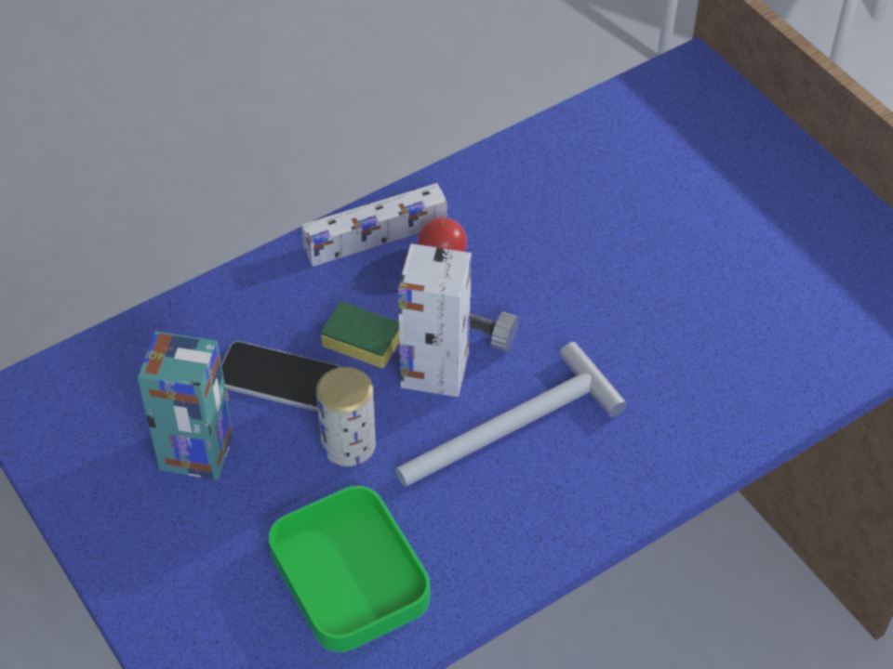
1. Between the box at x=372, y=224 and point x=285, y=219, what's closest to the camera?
the box at x=372, y=224
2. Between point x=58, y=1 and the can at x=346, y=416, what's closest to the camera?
the can at x=346, y=416
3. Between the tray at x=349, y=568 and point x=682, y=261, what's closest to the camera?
the tray at x=349, y=568
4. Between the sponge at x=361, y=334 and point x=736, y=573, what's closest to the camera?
the sponge at x=361, y=334
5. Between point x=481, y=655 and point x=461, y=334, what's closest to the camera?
point x=461, y=334
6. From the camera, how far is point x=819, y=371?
Its depth is about 2.12 m.
